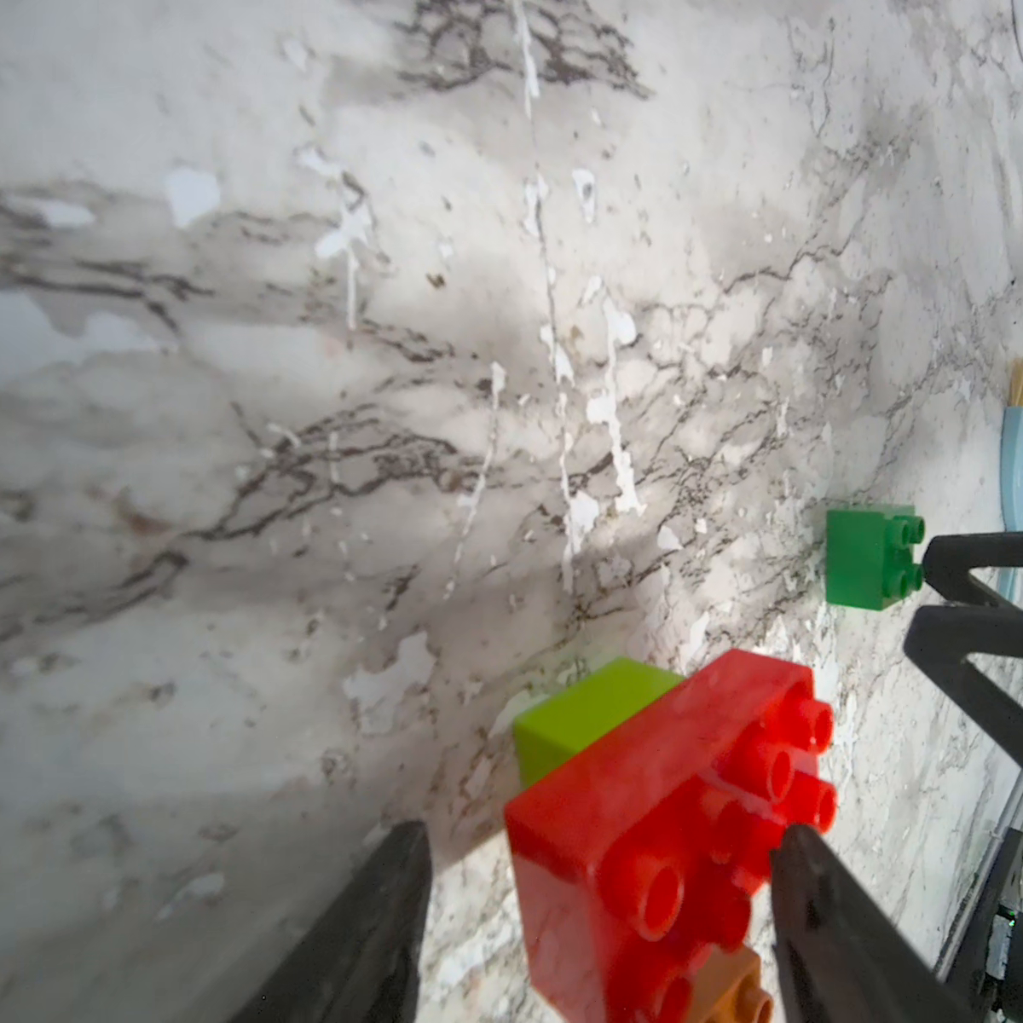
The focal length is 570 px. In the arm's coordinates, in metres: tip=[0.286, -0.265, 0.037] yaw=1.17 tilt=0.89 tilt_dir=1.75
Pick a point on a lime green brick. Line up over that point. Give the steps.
Lime green brick: at (557, 730)
Going straight down, the gripper lands at: (595, 846)
Offset right in the picture: about 0.001 m
Offset up in the picture: about 0.015 m
Picture right, in the arm's axes = (cos(yaw), sin(yaw)) = (cos(1.17), sin(1.17)) = (0.390, 0.921)
Picture up, in the arm's axes = (-sin(yaw), cos(yaw)) = (-0.921, 0.390)
Move = offset right * picture right + offset up * picture up = 0.001 * (0.390, 0.921) + 0.015 * (-0.921, 0.390) = (-0.013, 0.007) m
New position = tip + move = (0.286, -0.265) + (-0.013, 0.007) = (0.273, -0.258) m
Length of the move = sqrt((-0.013)^2 + 0.007^2) = 0.015 m
Lined up already (within 0.02 m)? 0.015 < 0.02, so yes
